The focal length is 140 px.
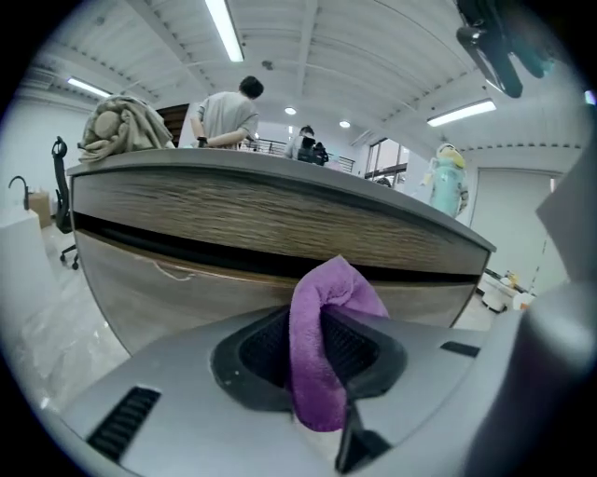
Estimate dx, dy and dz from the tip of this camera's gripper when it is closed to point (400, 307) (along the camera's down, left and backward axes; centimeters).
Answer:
(2.9, -10.8, -2.5)

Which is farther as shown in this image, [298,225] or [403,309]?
[403,309]

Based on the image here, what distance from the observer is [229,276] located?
11.6 centimetres

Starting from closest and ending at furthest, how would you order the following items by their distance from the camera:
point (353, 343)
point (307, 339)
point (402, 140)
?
point (353, 343), point (307, 339), point (402, 140)

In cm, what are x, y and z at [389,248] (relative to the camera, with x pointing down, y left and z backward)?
(0.9, -7.7, -11.1)

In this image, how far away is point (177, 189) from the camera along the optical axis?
7.8 centimetres

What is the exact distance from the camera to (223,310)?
4.41 inches

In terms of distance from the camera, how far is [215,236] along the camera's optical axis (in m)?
0.093

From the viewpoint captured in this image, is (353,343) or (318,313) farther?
(318,313)

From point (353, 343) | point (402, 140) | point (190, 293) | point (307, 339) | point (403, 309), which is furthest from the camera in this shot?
point (402, 140)

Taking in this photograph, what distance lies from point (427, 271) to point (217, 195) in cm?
22.7

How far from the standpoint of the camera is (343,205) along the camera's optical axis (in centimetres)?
9.7

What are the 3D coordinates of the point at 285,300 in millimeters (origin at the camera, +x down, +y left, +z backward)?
(55, 13, -117)

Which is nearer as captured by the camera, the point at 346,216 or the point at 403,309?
the point at 346,216

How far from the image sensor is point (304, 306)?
0.089m

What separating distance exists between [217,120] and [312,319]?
49.85 inches

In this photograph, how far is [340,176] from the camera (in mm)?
87

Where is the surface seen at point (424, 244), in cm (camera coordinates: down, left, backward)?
(0.7, -12.5, -11.6)

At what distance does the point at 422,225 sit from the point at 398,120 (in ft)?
11.602

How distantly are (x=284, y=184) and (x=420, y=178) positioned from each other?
4.945 meters

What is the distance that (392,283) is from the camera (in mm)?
129

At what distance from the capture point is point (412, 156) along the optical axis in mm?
3366

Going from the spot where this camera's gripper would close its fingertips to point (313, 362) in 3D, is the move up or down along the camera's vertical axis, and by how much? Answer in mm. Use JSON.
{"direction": "down", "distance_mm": 37}

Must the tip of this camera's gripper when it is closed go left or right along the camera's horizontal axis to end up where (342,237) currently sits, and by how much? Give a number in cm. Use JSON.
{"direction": "right", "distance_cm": 2.3}

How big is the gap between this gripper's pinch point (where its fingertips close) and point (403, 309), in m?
0.121

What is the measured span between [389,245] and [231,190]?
130 mm

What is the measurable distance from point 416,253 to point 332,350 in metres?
0.121
